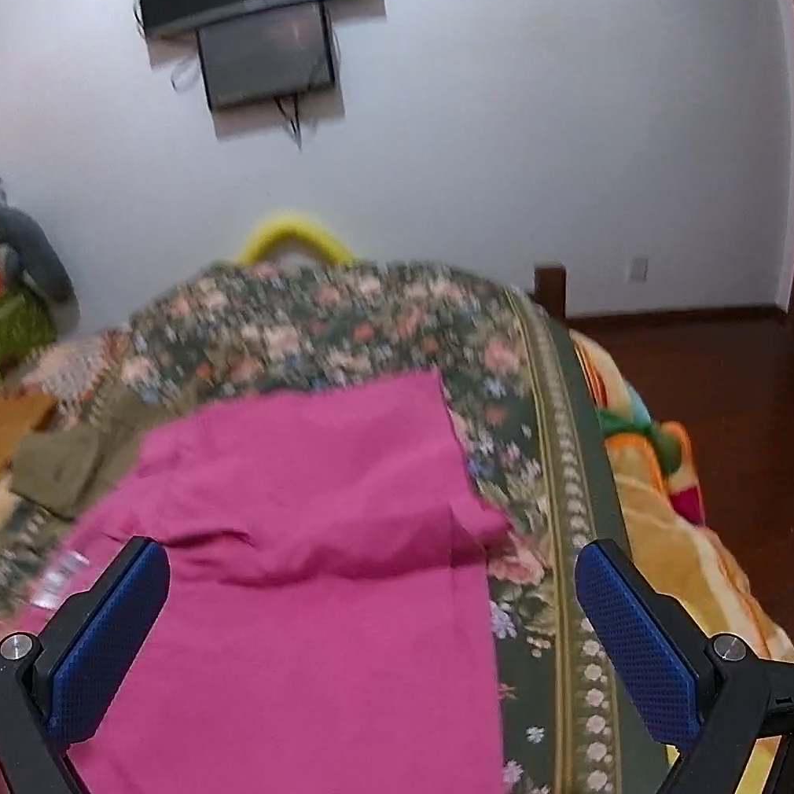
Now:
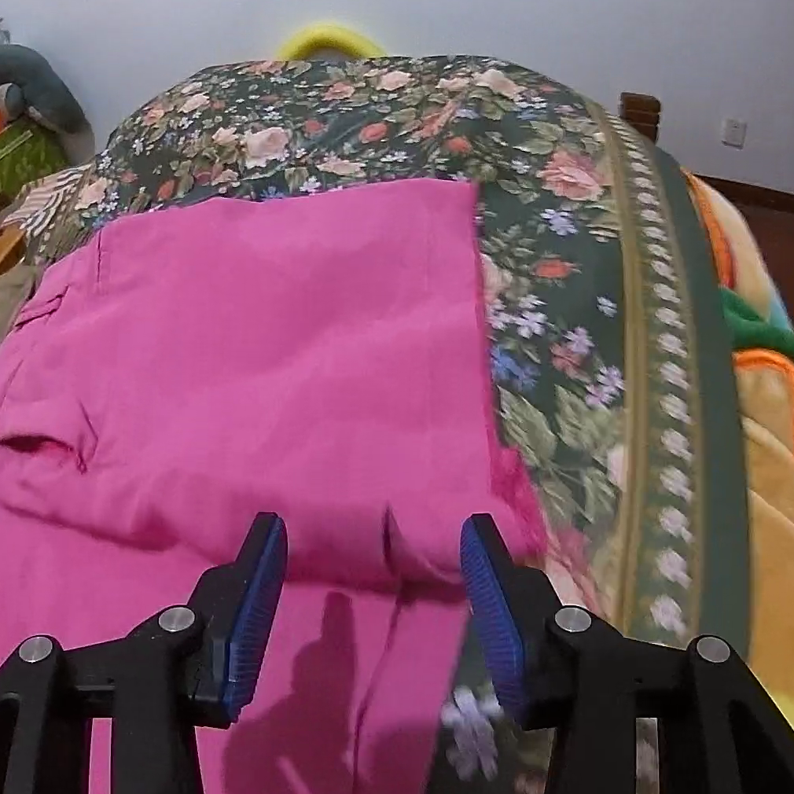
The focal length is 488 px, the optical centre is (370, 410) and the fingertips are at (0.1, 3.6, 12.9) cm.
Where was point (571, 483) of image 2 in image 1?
[520, 515]
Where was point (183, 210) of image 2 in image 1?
[261, 400]
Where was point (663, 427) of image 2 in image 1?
[565, 483]
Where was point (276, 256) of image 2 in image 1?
[333, 426]
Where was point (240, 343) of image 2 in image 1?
[325, 478]
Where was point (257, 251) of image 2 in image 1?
[320, 424]
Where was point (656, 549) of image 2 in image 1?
[570, 536]
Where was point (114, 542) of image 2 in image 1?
[262, 589]
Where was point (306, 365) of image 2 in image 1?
[370, 480]
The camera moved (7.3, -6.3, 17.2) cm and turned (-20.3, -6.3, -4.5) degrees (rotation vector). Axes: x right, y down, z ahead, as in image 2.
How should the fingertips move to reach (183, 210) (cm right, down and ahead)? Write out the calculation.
Match in image 1: (261, 400)
Lens distortion: too large to triangulate
Depth ≈ 27.7 cm
Right of the camera ≈ -12.0 cm
Down from the camera ≈ -12.8 cm
Offset = (right, down, depth) - fingertips = (-12.0, -12.8, 27.7) - (0.1, 3.6, 12.9) = (-12.1, -16.4, 14.8) cm
Between the fingers? no
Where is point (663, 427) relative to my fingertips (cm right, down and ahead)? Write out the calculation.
Match in image 1: (565, 483)
Lens distortion: too large to triangulate
Depth ≈ 18.4 cm
Right of the camera ≈ 12.7 cm
Down from the camera ≈ 0.7 cm
Offset = (right, down, depth) - fingertips = (12.7, 0.7, 18.4) - (0.1, 3.6, 12.9) = (12.6, -2.9, 5.5) cm
Between the fingers? no
